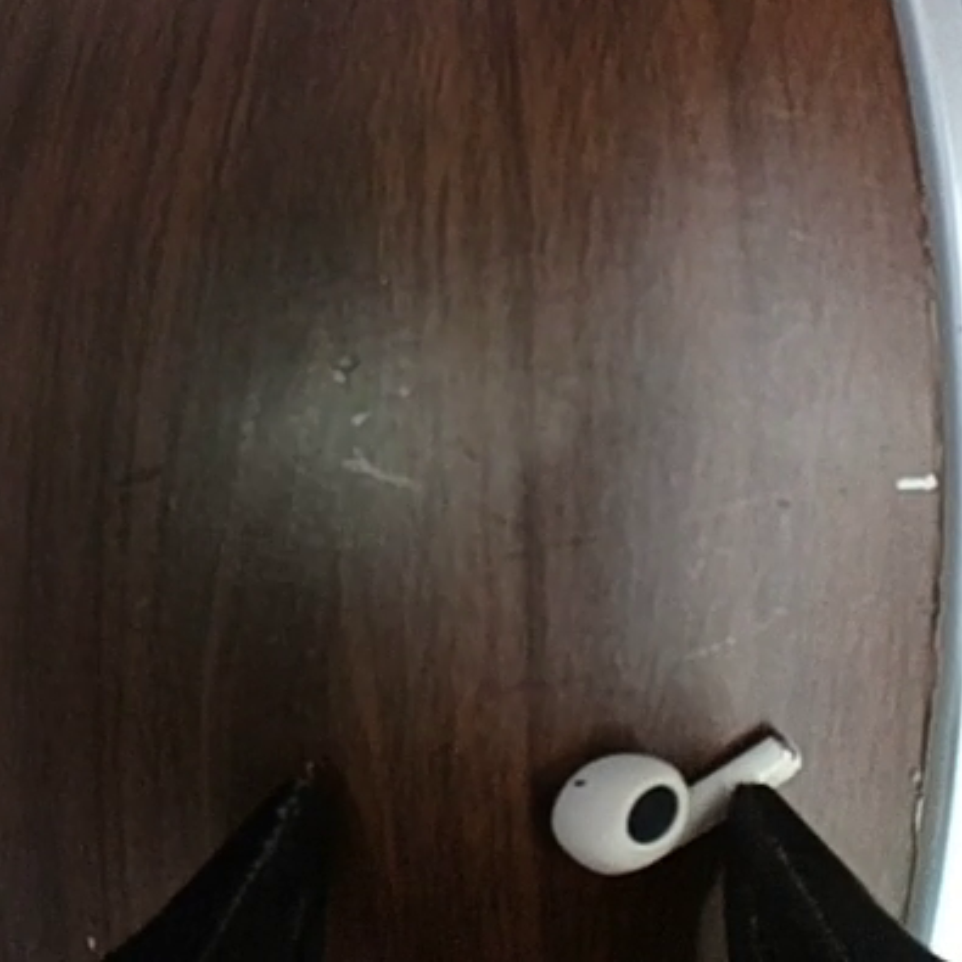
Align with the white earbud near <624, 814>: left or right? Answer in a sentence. Relative to the gripper, the white earbud near <624, 814> is on the right.
